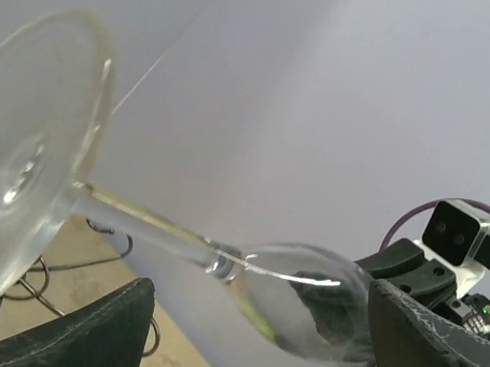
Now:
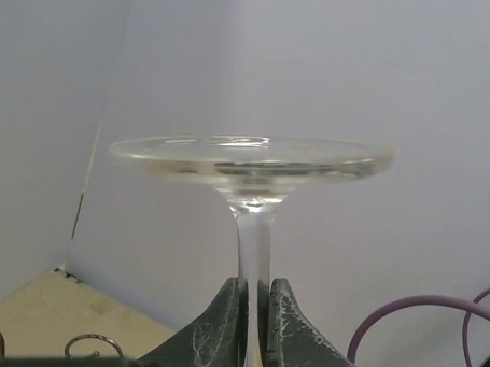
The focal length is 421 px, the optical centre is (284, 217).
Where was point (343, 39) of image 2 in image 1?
[410, 80]
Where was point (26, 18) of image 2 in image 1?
out of view
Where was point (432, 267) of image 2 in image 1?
hidden
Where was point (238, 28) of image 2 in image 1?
[325, 31]
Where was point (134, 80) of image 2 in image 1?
[211, 33]
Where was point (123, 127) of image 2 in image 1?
[180, 70]
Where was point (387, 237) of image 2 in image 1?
hidden
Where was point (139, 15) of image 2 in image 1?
out of view
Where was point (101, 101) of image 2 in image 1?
[173, 38]
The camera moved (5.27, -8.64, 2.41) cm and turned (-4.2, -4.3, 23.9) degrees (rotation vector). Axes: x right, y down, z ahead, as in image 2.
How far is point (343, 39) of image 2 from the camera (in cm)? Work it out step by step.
In image 1: (410, 80)
Lens distortion: small
Without the rotation = (410, 80) rotated by (4.2, 4.3, -23.9) degrees = (372, -6)
Parallax in y = -6 - 39 = -45 px
Pixels from centre = -6 - 217 = -223 px
Depth = (focal length × move down - pixels from centre × move ahead) / parallax = (421 × (-8.64) - (-223) × 2.41) / (-45) = (-3637.44 - (-537.43)) / (-45) = -3100.01 / (-45) = 68.9 cm
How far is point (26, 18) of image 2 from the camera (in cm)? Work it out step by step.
In image 1: out of view, so can't triangulate
Depth by eye ≈ 56.3 cm
